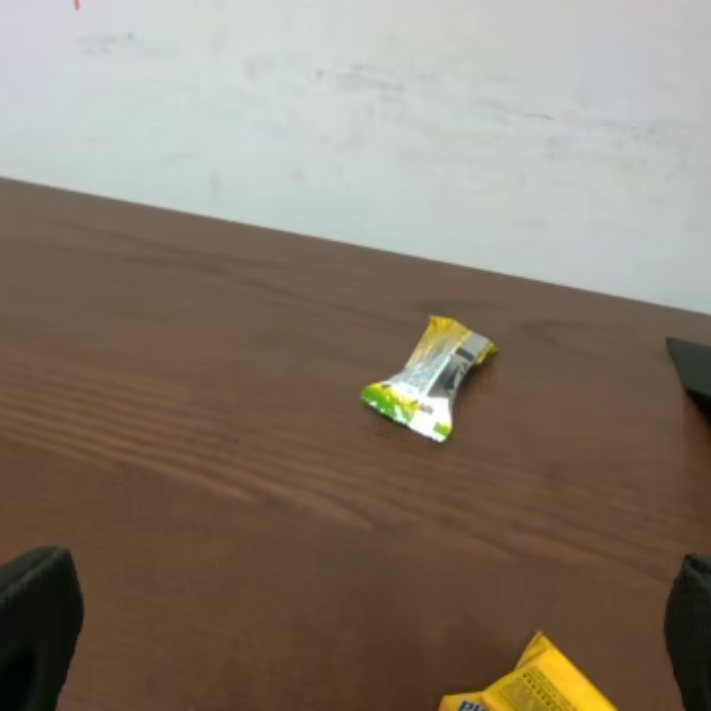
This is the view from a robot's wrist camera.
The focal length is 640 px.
How far are you from the small yellow foil packet near (411, 395)? Measure from the fingertips. No need to be exact. Tell me briefly. Close to 30 cm.
